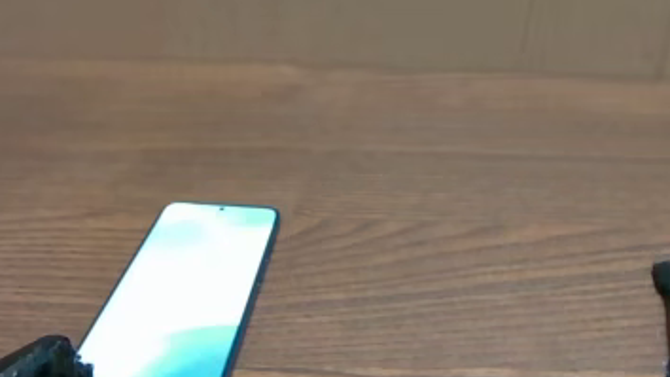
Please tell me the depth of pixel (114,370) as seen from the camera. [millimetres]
298 mm
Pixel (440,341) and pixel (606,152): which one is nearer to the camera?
Pixel (440,341)
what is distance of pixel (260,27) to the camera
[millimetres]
598 mm
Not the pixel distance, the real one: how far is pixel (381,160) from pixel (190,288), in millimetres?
184 mm
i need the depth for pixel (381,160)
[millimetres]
466 mm
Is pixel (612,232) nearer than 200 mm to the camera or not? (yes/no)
No
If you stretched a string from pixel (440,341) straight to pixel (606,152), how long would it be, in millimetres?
254 mm
